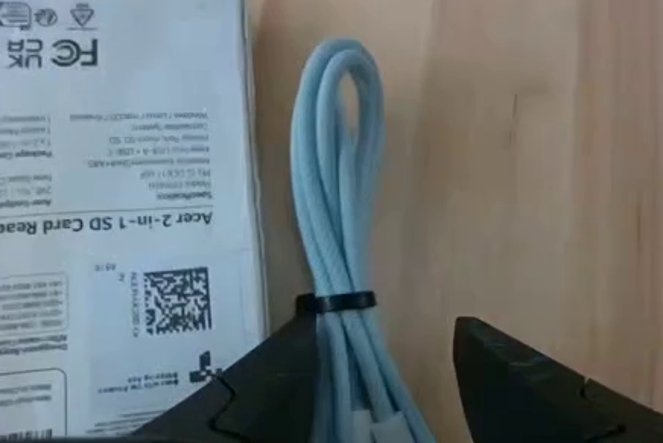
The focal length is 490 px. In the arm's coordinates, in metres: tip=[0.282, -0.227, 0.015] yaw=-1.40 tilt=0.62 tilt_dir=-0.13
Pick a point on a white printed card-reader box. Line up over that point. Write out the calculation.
White printed card-reader box: at (50, 201)
Going straight down, the gripper lands at: (387, 337)
Offset right in the image ~ -0.072 m
Offset up in the image ~ 0.027 m
Image right, in the arm's axes = (cos(yaw), sin(yaw)) = (cos(-1.40), sin(-1.40)) = (0.170, -0.985)
Image up, in the arm's axes = (-sin(yaw), cos(yaw)) = (0.985, 0.170)
Move = offset right * image right + offset up * image up = -0.072 * (0.170, -0.985) + 0.027 * (0.985, 0.170) = (0.014, 0.076) m
Goal = tip + move = (0.282, -0.227) + (0.014, 0.076) = (0.296, -0.151) m
Length of the move = sqrt(0.014**2 + 0.076**2) = 0.077 m
Lined up before the move (within 0.02 m)? 0.077 >= 0.02, so no
